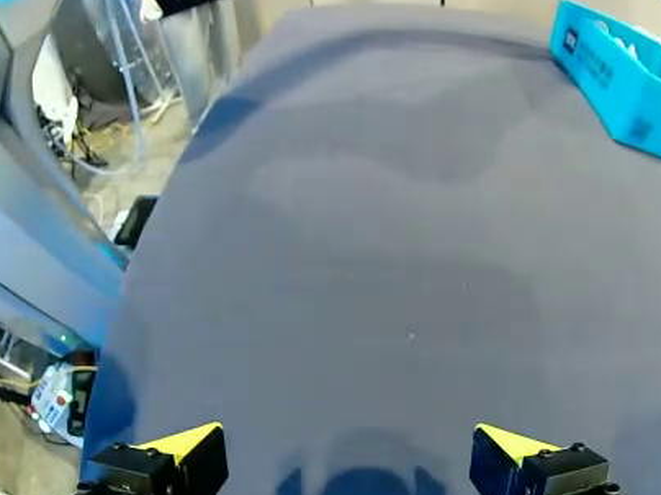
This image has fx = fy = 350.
Is the camera closer to point x=473, y=237 than to point x=267, y=402?
No.
Say the depth of the table at x=426, y=198. A rough figure will do.
35 centimeters.
Distance of point x=365, y=180 from the lens? A rough figure will do.
37 centimeters.
